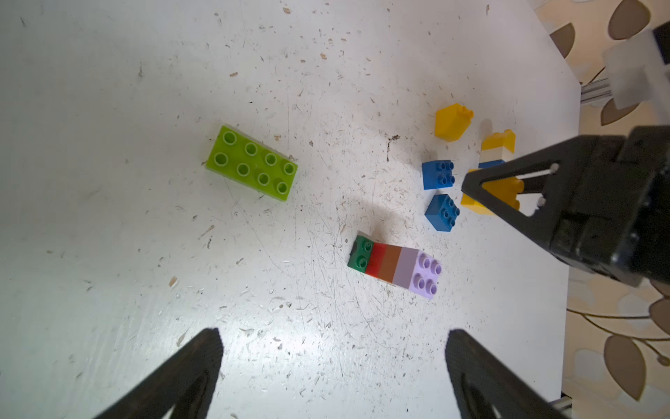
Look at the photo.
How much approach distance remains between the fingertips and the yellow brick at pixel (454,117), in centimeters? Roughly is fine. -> 24 centimeters more.
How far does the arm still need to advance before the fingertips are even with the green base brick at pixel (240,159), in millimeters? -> Approx. 111 millimeters.
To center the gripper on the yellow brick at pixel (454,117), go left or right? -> Right, that's it.
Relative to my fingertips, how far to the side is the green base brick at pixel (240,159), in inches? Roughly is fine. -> Approximately 3 inches left.
